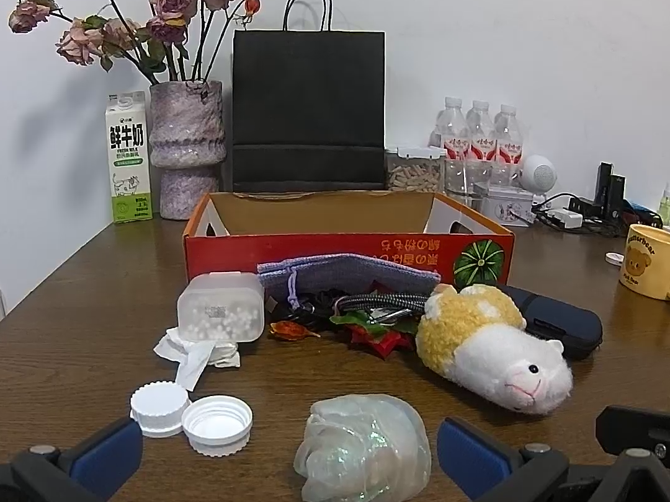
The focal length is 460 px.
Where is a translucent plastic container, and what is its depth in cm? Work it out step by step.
Pixel: (220, 307)
Edges: (177, 307), (263, 307)
Size in the image = 263 − 177 = 86 px
True size ≈ 6.4 cm
Depth = focal length × true size ÷ size in the image = 460 × 6.4 ÷ 86 = 34.2 cm
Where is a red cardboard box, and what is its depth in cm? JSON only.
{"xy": [420, 237], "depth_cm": 42.6}
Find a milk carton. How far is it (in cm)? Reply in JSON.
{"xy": [127, 108], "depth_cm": 72.0}
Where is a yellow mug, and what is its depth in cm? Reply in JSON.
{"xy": [658, 259], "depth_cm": 44.7}
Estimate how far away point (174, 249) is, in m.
0.623
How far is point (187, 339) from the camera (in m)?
0.340
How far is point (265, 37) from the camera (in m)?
0.673
